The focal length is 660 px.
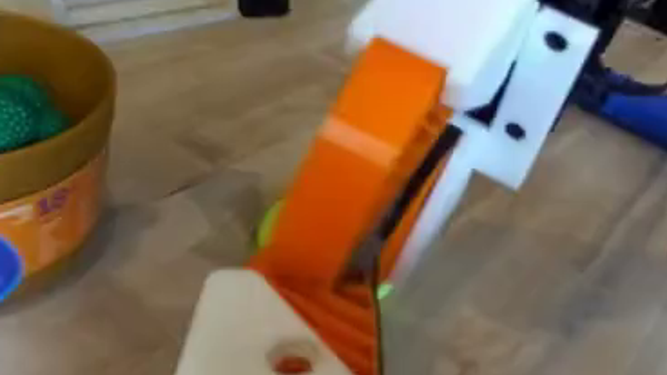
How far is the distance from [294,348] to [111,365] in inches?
9.51

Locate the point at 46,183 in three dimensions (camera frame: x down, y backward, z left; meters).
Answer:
(-0.001, -0.297, 0.125)

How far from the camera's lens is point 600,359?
15.13 inches

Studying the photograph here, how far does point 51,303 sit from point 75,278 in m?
0.021

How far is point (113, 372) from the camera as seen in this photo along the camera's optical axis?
1.045 ft

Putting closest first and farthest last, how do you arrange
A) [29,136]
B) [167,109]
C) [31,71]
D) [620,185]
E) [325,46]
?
[29,136] → [31,71] → [167,109] → [620,185] → [325,46]

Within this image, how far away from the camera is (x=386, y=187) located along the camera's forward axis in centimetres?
13.5

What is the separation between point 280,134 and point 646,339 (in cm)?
29.4

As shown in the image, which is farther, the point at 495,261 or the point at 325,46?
the point at 325,46

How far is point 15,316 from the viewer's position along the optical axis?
0.335 m

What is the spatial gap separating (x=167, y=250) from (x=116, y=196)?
0.058 metres

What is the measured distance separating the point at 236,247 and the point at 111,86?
12.2 centimetres

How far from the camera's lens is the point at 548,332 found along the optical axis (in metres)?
0.394

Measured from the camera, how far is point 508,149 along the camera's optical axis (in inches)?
9.10

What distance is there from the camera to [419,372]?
1.151ft

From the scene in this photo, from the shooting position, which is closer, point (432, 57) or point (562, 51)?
point (432, 57)

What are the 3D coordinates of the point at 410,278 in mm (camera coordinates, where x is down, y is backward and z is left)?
(57, -409, -49)

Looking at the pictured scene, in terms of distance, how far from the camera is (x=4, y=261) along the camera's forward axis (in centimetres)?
31.1

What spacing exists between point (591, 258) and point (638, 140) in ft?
0.743

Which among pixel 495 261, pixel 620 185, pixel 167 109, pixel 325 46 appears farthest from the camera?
pixel 325 46

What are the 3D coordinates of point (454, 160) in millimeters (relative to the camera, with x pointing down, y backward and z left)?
(-10, -239, -44)

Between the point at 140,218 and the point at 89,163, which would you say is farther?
the point at 140,218

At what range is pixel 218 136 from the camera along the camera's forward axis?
0.491 m
